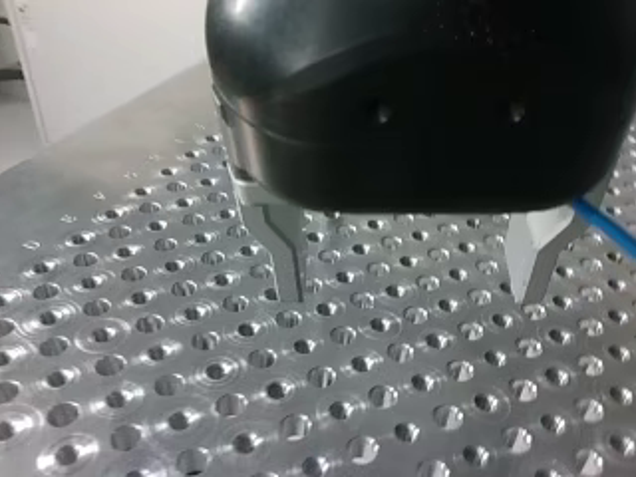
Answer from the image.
### Judging from the image, how far is point column 470, row 273 from point column 28, row 416?
[A] 1.5 inches
[B] 6.1 inches
[C] 3.8 inches
[D] 2.4 inches
[B]

### What is the depth value of point column 362, row 269?
[A] 94.9 inches
[B] 43.5 inches
[C] 20.0 inches
[D] 9.2 inches
[D]

### Find the distance between point column 104, row 32 and point column 533, row 368.
[A] 37.9 inches
[B] 57.5 inches
[C] 87.5 inches
[D] 133.0 inches
[B]

### what is distance of point column 521, row 410 to the camera
[A] 2.7 inches
[B] 4.4 inches
[C] 11.2 inches
[D] 7.0 inches
[D]

### quick q: point column 28, row 416 under 5 inches from the cam?
[A] No
[B] Yes
[A]

### Based on this photo, what's the distance between point column 362, row 269 and point column 521, row 410?
[A] 3.2 inches
[B] 1.5 inches
[C] 2.2 inches
[D] 1.1 inches
[A]

